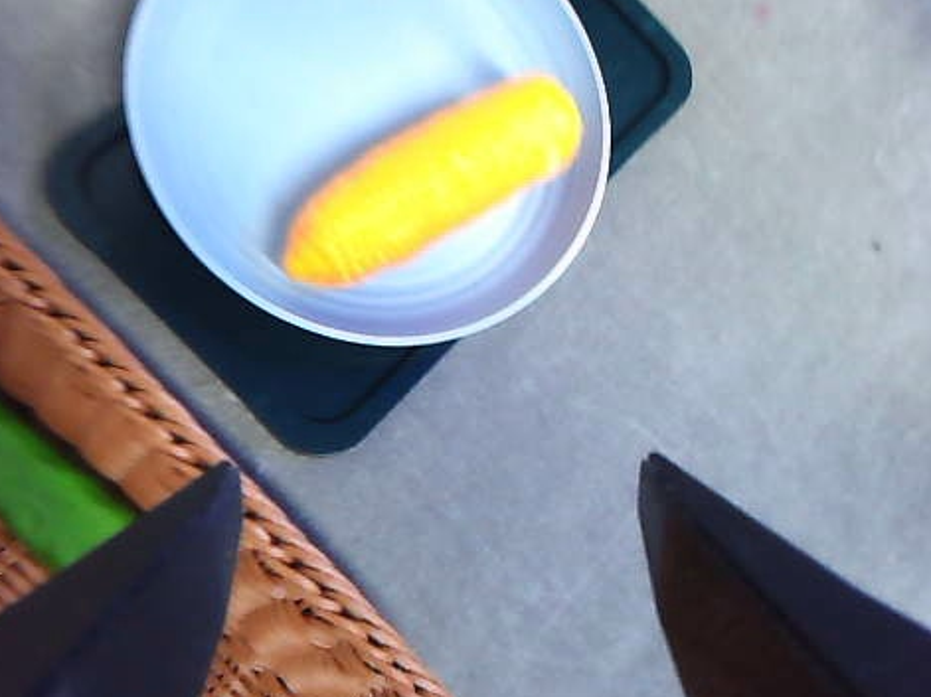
[request] Taking x as the pixel column, increasing rightward, which object would argmin over x return: the green pepper near (48, 498) or the corn?
[reply] the green pepper
[request] For someone standing behind the camera and facing the same way, is the corn to their left or right of the green pepper near (48, 498)?
[reply] right
